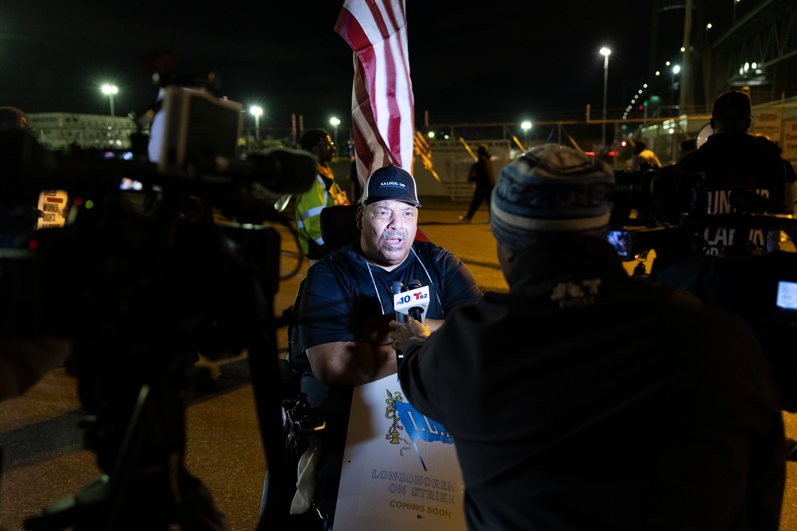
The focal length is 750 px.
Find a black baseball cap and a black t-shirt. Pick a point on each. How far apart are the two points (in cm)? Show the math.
Black baseball cap: pixel (390, 186), depth ≈ 250.9 cm
Black t-shirt: pixel (365, 302), depth ≈ 241.2 cm
Difference in the image plane ≈ 39.0 cm
Depth difference = 250.9 − 241.2 = 9.7 cm
Straight-line distance = √(difference in the image plane² + depth difference²) = √(39.0² + 9.7²) = 40.2 cm
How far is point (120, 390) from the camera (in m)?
1.433
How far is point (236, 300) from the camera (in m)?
1.496
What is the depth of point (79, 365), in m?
1.425
